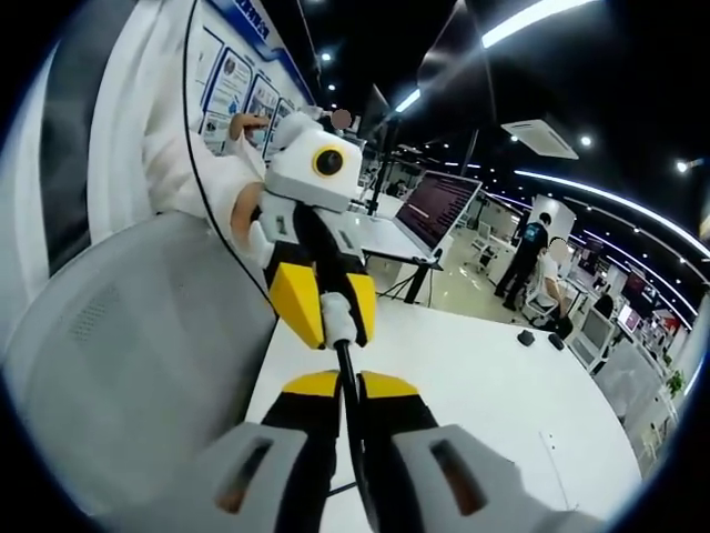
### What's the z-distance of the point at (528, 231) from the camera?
roughly 108.7 in

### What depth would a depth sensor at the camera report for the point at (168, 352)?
roughly 6.9 in

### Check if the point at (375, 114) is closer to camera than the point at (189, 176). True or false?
false

